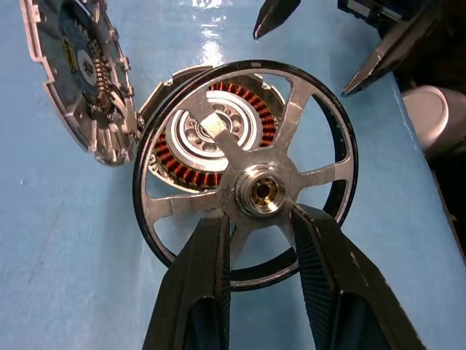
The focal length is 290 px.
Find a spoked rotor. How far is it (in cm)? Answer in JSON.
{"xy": [261, 184], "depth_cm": 9.8}
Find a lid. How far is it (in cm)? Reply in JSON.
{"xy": [71, 36], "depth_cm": 12.2}
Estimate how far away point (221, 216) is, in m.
0.09
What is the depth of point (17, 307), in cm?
16.1
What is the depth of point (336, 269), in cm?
6.6
